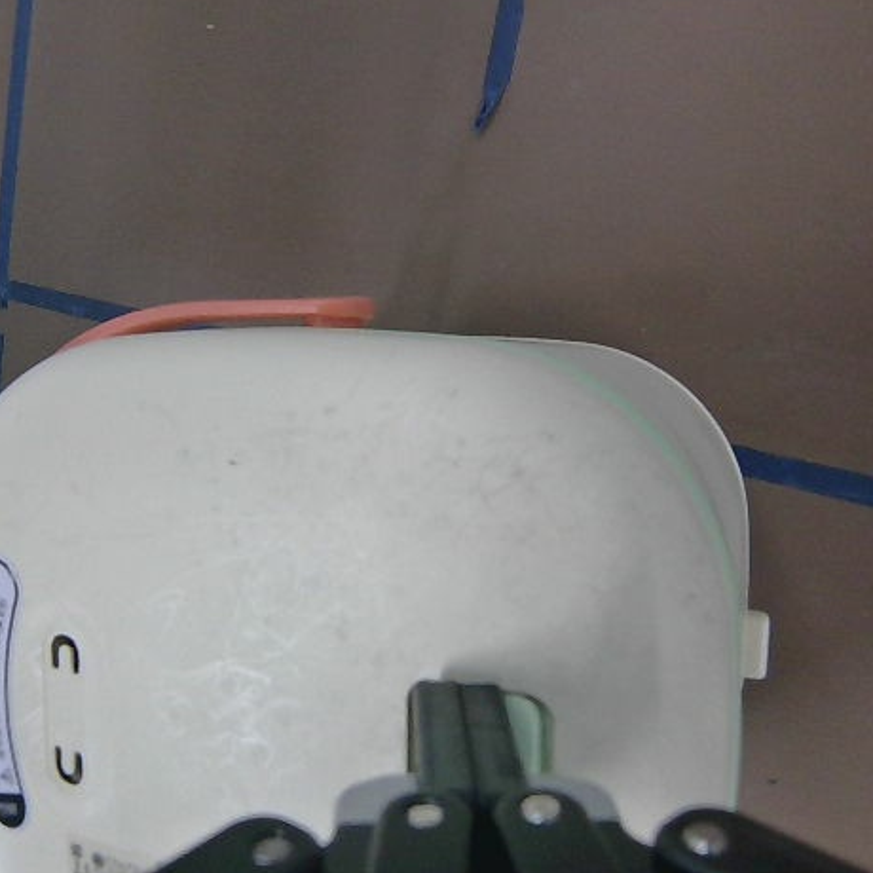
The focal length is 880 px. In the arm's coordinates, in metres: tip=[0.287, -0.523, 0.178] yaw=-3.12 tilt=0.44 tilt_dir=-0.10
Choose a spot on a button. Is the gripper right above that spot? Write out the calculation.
Button: pixel (545, 733)
Where the gripper would land: (636, 557)
Gap right in the picture ≈ 0.014 m, ignoring height (the point only appears left of the landing spot because of the viewpoint)
Gap up in the picture ≈ 0.002 m
Picture right, in the arm's axes = (cos(yaw), sin(yaw)) = (cos(-3.12), sin(-3.12)) = (-1.000, -0.022)
Picture up, in the arm's axes = (-sin(yaw), cos(yaw)) = (0.022, -1.000)
Move = gap right · picture right + gap up · picture up = 0.014 · (-1.000, -0.022) + 0.002 · (0.022, -1.000) = (-0.014, -0.002) m
New position = tip + move = (0.287, -0.523) + (-0.014, -0.002) = (0.273, -0.525) m
Distance to move = √((-0.014)² + (-0.002)²) = 0.014 m
Lined up (within 0.02 m)? 0.014 < 0.02, so yes
